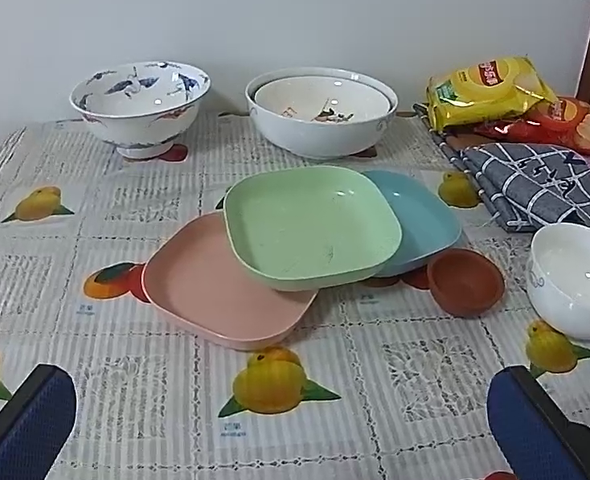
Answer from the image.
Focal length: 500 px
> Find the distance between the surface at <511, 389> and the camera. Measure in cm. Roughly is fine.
10 centimeters, roughly.
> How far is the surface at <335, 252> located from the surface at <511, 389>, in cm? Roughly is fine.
About 33 centimeters.
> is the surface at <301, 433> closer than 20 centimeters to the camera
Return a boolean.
false
